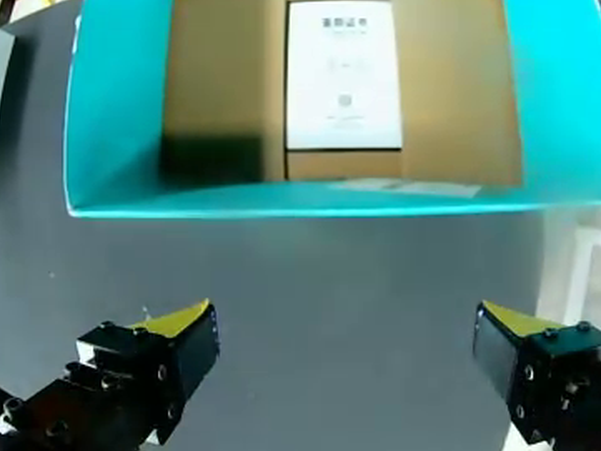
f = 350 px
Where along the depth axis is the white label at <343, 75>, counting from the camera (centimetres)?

I'd estimate 34.4 centimetres.

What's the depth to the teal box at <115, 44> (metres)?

It's about 0.237 metres away.

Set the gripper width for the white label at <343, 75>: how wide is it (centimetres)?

The white label at <343, 75>: about 11.2 centimetres.

